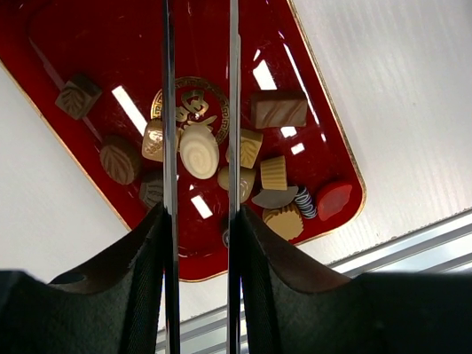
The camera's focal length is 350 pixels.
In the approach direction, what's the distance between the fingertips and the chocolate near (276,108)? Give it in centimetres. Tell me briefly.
Roughly 8.8 centimetres.

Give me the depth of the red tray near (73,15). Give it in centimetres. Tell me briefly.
Roughly 21.3 centimetres.

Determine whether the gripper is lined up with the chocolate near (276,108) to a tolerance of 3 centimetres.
No.

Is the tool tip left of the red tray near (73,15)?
No.

